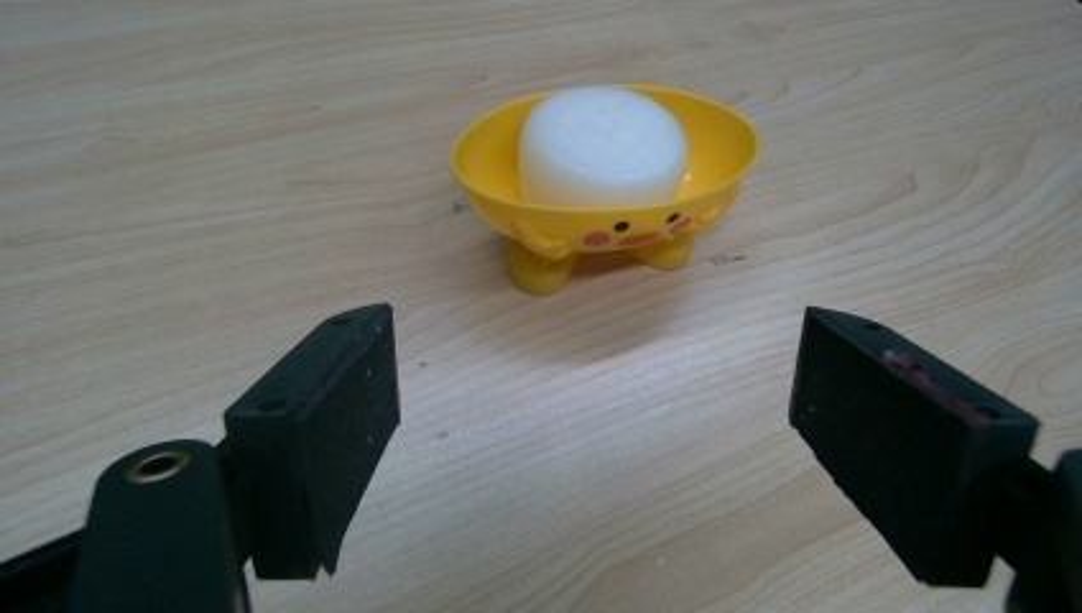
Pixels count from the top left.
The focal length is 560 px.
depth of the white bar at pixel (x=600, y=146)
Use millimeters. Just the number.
204
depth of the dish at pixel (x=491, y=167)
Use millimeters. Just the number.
227
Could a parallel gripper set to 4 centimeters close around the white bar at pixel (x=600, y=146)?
no
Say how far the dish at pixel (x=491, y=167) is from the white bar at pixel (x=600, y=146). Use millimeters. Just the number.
49
